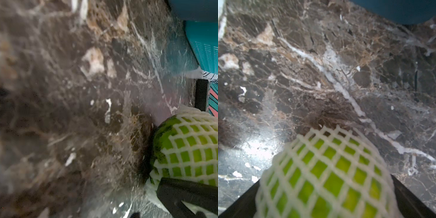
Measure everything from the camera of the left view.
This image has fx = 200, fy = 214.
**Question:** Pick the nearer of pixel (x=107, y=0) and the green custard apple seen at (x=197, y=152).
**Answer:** pixel (x=107, y=0)

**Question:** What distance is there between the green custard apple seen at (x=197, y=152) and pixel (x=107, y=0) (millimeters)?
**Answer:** roughly 107 mm

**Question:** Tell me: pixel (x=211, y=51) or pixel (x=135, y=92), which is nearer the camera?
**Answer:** pixel (x=135, y=92)

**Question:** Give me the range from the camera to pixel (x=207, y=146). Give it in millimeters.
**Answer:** roughly 133 mm

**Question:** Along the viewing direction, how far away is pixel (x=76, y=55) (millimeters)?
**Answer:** roughly 84 mm

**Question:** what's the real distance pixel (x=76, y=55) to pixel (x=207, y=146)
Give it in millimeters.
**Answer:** roughly 107 mm

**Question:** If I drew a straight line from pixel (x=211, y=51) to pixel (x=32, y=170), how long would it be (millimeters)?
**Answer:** roughly 285 mm

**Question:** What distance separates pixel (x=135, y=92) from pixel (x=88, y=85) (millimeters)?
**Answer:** roughly 52 mm

